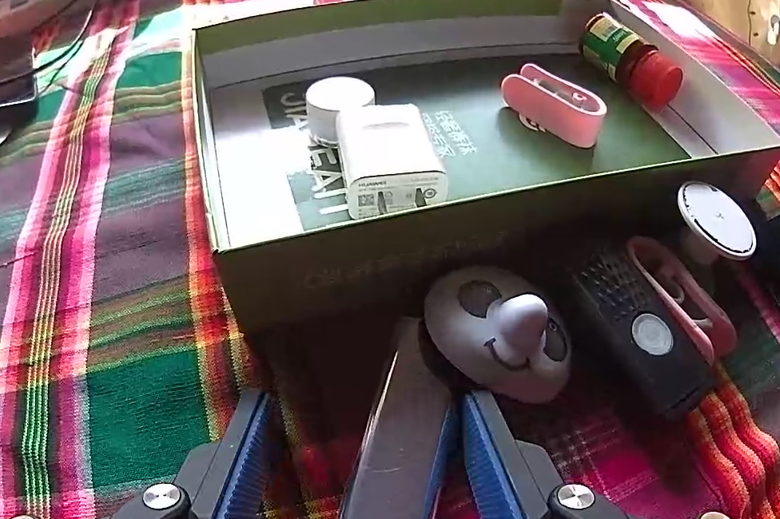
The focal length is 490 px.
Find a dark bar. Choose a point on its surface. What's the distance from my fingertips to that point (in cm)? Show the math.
Where the fingertips would meet: at (362, 404), depth ≈ 13.1 cm
Dark bar: at (393, 465), depth ≈ 10.6 cm
Ahead = object depth − fingertip depth = 10.6 − 13.1 = -2.5 cm
Right of the fingertips ≈ 0.7 cm
Down from the fingertips ≈ 0.8 cm
Total distance = √(ahead² + right² + down²) = √((-2.5)² + 0.7² + 0.8²) = 2.7 cm
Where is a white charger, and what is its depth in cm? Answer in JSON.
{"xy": [393, 164], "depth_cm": 15.5}
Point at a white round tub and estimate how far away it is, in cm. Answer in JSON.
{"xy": [339, 102], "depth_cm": 18.1}
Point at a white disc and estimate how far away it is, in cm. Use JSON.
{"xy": [717, 219], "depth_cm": 13.1}
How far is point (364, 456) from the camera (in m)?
0.107
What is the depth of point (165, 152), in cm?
19.9
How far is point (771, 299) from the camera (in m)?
0.150
